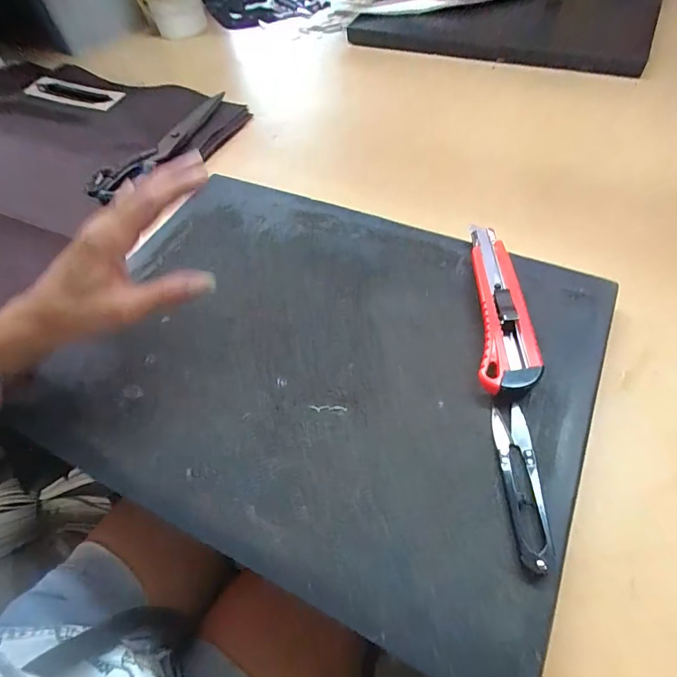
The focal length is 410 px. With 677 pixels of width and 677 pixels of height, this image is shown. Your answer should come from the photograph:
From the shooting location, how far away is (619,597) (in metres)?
0.231

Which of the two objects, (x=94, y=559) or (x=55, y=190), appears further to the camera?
(x=55, y=190)

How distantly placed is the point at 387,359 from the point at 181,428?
0.154 metres

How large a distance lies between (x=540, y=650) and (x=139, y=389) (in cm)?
28.8

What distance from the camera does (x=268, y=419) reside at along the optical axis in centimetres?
28.1

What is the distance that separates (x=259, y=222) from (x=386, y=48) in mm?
388

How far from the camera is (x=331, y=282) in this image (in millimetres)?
348

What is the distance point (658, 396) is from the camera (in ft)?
0.977

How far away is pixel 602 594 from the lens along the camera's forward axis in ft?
0.754

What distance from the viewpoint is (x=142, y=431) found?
0.942 feet

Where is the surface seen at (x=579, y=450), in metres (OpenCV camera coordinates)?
(0.150, 0.069, 0.257)

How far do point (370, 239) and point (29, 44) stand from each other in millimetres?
713

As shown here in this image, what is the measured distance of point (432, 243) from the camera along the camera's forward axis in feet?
1.175

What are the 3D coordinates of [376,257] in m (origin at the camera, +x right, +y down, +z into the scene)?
(0.033, -0.071, 0.361)

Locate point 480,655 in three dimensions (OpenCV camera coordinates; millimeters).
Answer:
(69, 155, 202)

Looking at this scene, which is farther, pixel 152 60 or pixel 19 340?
pixel 152 60

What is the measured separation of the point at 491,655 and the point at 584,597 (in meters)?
0.067

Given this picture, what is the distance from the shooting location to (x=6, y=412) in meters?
0.295

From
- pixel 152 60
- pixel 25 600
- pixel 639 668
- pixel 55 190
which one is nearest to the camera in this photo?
pixel 639 668

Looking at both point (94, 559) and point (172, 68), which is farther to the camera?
point (172, 68)

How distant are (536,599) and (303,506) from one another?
13.4 centimetres

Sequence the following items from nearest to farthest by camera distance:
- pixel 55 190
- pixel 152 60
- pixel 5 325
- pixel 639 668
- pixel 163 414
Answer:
pixel 639 668
pixel 5 325
pixel 163 414
pixel 55 190
pixel 152 60

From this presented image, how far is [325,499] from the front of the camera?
255 mm
